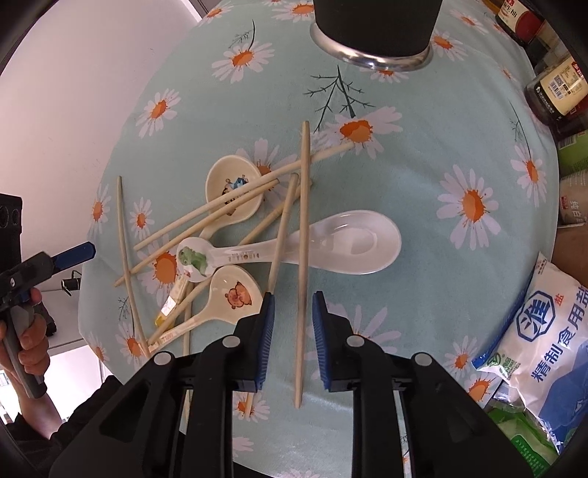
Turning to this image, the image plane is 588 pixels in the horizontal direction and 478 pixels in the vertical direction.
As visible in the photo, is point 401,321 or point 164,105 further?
point 164,105

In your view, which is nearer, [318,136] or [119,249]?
[318,136]

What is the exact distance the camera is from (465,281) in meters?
0.121

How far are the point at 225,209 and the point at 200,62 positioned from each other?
179mm

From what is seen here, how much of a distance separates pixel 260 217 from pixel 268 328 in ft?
0.253

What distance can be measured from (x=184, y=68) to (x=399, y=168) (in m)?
0.238

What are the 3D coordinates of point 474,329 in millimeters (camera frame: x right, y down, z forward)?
(137, 64, 117)

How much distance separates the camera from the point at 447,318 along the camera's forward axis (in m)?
0.123

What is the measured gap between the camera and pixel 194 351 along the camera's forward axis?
15.7 centimetres

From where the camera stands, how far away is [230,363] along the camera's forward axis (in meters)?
0.067

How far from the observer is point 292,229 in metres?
0.144

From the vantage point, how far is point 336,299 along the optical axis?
0.139 m

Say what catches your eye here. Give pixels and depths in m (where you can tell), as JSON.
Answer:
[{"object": "frog spoon", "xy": [193, 259], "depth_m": 0.138}, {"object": "blue-white salt bag", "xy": [547, 331]}, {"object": "large white spoon", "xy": [345, 242], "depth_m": 0.124}, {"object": "green packet", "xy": [521, 430]}, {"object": "pig spoon", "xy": [235, 294], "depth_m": 0.149}]

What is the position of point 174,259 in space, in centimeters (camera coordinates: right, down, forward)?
(-9.3, 1.2, 16.1)

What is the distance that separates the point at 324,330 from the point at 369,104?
152 millimetres

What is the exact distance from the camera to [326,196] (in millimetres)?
140

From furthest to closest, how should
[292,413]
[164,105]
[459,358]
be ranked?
[164,105] → [292,413] → [459,358]

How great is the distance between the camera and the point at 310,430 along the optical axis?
0.139 m
